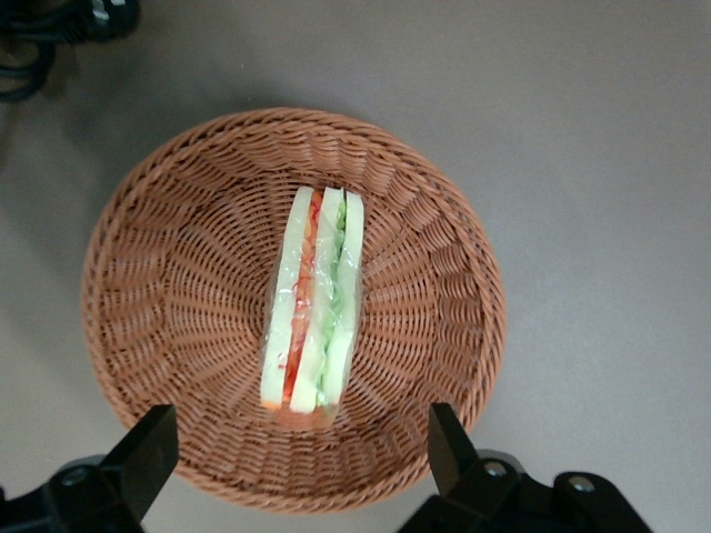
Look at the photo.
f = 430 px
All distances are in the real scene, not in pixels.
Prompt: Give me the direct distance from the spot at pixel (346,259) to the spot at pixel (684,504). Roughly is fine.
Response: ~37 cm

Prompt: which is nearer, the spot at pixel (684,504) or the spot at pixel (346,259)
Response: the spot at pixel (346,259)

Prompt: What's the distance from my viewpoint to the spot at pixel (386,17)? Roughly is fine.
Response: ~31 cm

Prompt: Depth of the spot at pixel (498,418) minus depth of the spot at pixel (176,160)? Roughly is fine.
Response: ~9 cm

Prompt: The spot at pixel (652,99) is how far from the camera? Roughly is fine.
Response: ~31 cm

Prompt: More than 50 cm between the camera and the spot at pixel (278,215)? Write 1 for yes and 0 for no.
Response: 0

